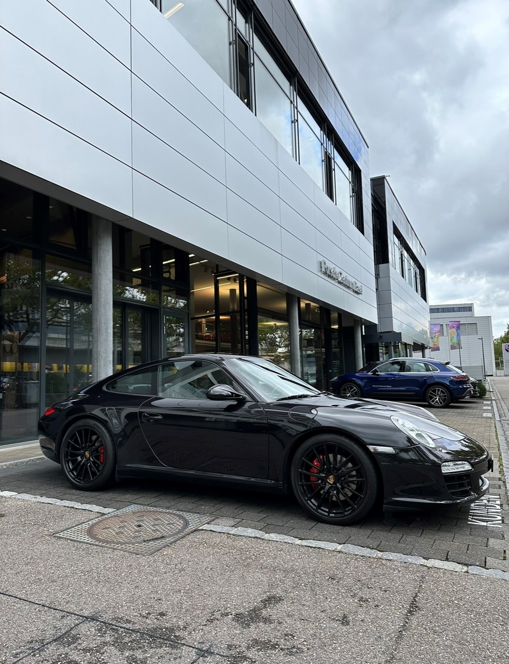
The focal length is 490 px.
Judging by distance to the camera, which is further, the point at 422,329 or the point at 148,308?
the point at 422,329

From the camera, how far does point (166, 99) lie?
9578 mm

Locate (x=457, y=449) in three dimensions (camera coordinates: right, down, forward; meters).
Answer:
(1.55, 0.89, 3.74)

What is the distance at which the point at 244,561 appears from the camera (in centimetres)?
311

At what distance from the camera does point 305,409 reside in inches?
159

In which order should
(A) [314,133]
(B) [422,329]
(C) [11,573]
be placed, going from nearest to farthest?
(C) [11,573], (A) [314,133], (B) [422,329]

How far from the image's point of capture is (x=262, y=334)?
676 inches

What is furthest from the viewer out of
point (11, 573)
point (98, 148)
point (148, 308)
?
point (148, 308)

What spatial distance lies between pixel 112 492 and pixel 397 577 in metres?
2.98

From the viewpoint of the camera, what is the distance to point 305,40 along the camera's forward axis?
19203 mm

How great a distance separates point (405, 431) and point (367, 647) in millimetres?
1780

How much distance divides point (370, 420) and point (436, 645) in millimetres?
1765

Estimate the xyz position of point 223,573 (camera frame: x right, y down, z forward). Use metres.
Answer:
(-0.19, 1.44, 2.93)

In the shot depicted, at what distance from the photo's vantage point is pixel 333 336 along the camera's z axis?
26.7m

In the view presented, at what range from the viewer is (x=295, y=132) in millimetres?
18266

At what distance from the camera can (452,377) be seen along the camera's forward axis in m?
14.9

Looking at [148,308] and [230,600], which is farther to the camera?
[148,308]

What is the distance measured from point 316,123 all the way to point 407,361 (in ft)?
38.6

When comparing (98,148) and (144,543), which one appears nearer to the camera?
(144,543)

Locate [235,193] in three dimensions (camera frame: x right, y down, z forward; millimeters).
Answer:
(-468, -3476, 12359)

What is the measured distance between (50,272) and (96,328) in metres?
1.89

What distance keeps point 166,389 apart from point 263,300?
12.4 meters

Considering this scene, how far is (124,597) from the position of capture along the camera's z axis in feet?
8.66
